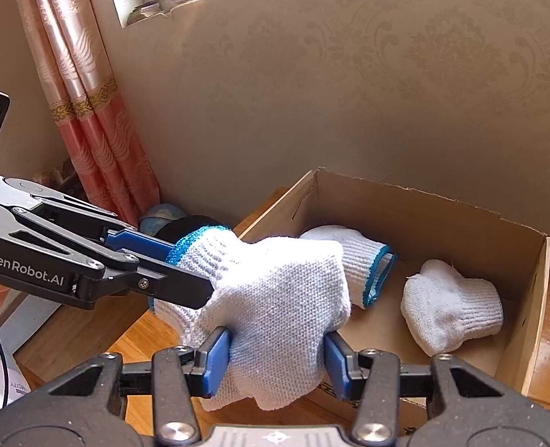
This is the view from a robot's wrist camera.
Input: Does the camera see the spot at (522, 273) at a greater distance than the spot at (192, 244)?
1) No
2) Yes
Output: 2) Yes
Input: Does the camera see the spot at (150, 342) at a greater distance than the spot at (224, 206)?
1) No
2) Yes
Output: 1) No
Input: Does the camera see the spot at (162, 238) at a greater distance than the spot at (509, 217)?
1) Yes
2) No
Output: 1) Yes
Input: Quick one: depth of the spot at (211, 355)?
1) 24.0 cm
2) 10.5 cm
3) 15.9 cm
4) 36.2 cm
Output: 2) 10.5 cm
